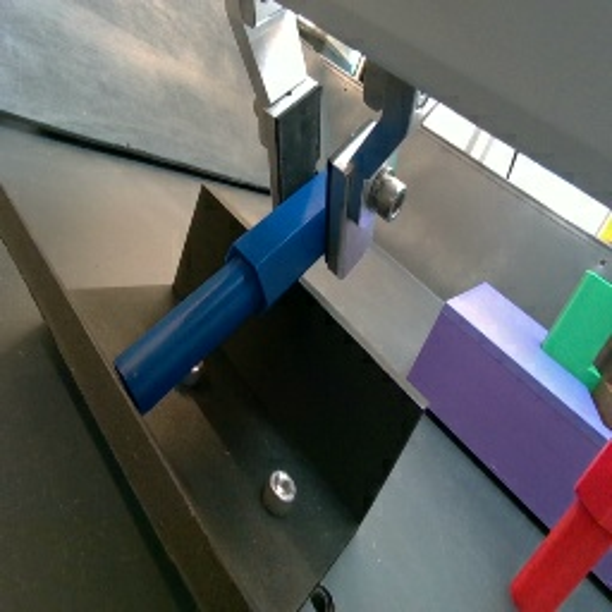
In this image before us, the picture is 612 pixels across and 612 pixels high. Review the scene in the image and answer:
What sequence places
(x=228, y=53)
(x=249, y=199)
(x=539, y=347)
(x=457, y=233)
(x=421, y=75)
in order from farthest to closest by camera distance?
(x=457, y=233) > (x=228, y=53) > (x=249, y=199) > (x=539, y=347) > (x=421, y=75)

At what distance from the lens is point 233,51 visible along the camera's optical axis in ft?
1.40

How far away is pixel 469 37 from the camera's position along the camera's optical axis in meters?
0.05

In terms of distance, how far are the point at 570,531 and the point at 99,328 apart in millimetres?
191

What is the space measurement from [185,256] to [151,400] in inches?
3.23

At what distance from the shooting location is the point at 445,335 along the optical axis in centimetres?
23.3

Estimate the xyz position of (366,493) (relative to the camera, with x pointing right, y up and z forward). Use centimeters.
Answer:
(2.4, -5.0, 13.2)

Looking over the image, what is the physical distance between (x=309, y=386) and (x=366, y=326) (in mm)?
171

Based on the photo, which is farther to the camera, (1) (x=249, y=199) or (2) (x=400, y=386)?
(1) (x=249, y=199)

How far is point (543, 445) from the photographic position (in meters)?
0.21

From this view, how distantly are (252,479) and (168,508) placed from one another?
0.06 metres

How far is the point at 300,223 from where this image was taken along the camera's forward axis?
0.428ft

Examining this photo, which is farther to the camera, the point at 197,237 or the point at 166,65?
the point at 166,65

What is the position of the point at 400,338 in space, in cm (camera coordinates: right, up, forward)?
(8.8, -2.1, 32.5)

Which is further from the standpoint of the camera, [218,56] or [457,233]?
[457,233]

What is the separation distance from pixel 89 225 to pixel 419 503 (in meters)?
0.20

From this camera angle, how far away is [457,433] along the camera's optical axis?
23.2 cm

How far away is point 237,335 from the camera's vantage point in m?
0.16

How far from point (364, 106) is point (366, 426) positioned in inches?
21.03

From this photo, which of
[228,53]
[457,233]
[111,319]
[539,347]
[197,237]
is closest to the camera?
[111,319]

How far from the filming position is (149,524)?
10.4 centimetres

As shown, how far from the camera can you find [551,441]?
0.20 m

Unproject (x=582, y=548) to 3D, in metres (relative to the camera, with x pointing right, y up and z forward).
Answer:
(0.109, -0.070, 0.142)
